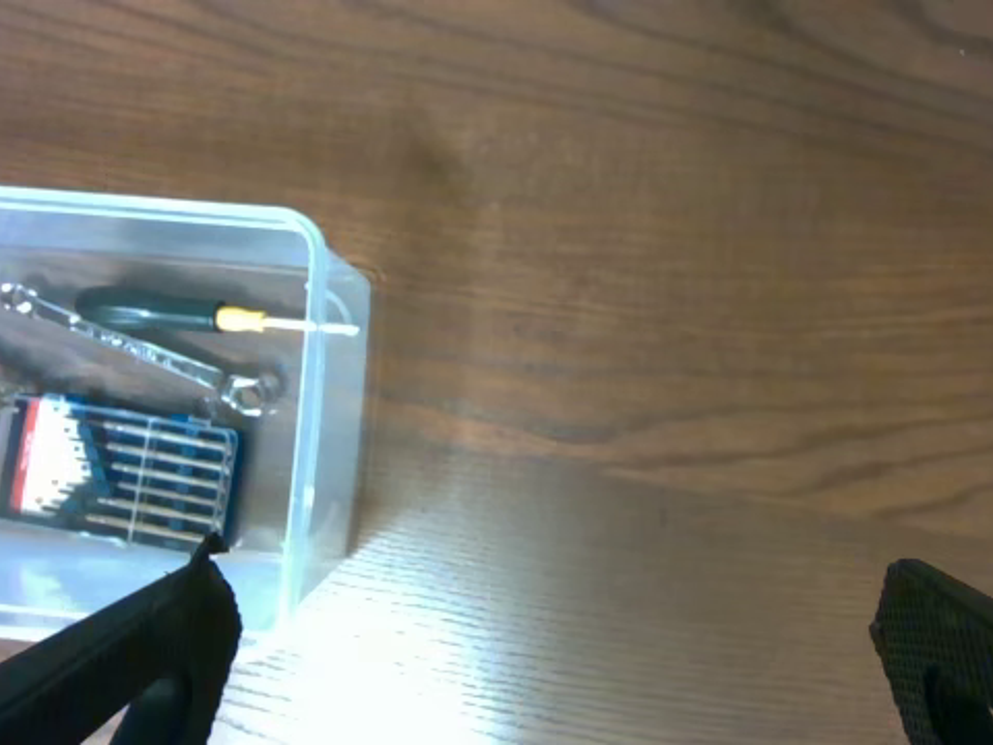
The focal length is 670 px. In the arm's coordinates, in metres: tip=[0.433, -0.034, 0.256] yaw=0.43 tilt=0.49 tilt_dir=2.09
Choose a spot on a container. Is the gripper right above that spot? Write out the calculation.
Container: at (7, 580)
Where the gripper would land: (576, 466)
Error right in the picture ≈ -0.304 m
Error up in the picture ≈ -0.063 m
Picture right, in the arm's axes = (cos(yaw), sin(yaw)) = (cos(0.43), sin(0.43)) = (0.909, 0.417)
Picture up, in the arm's axes = (-sin(yaw), cos(yaw)) = (-0.417, 0.909)
Move = error right * picture right + error up * picture up = -0.304 * (0.909, 0.417) + (-0.063) * (-0.417, 0.909) = (-0.250, -0.184) m
New position = tip + move = (0.433, -0.034) + (-0.250, -0.184) = (0.183, -0.218) m
Length of the move = sqrt((-0.250)^2 + (-0.184)^2) = 0.310 m
Lined up (within 0.02 m)? 0.310 >= 0.02, so no
